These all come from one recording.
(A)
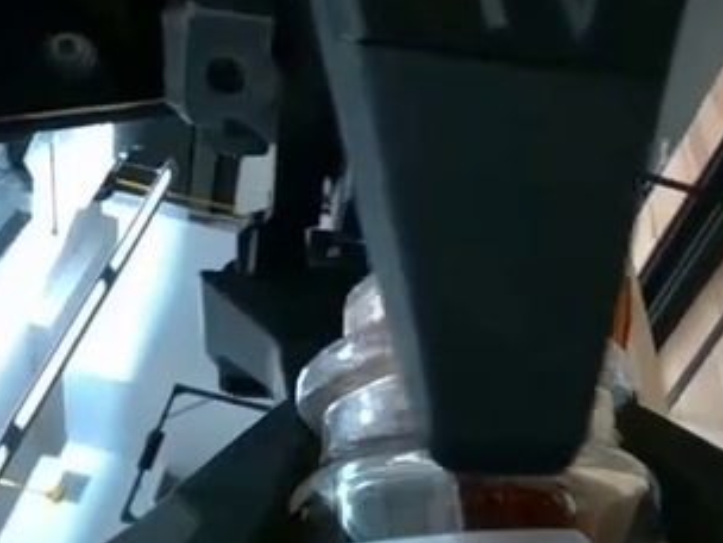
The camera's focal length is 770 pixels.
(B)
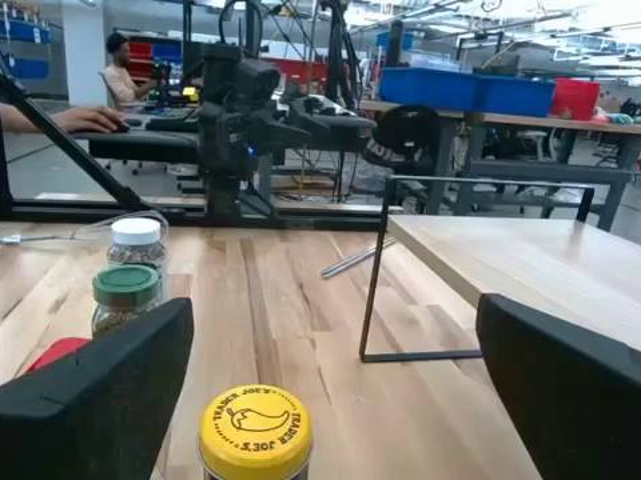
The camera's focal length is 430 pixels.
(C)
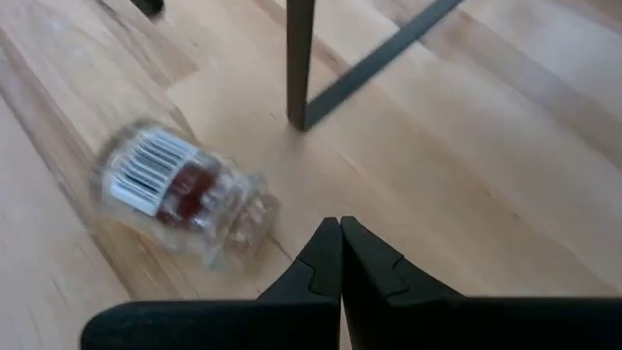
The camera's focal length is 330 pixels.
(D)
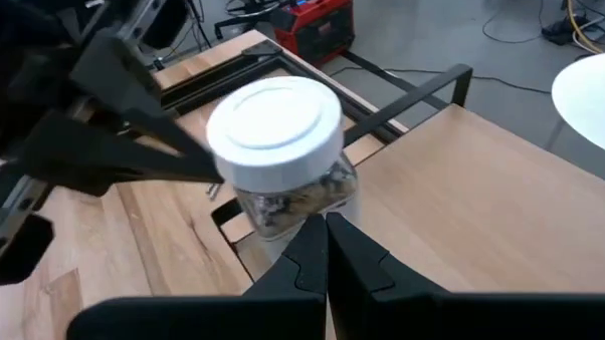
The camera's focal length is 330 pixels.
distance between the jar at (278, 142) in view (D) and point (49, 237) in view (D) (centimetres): 16
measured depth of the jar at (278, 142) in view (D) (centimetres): 10
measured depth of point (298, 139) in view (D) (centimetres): 10
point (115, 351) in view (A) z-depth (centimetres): 485
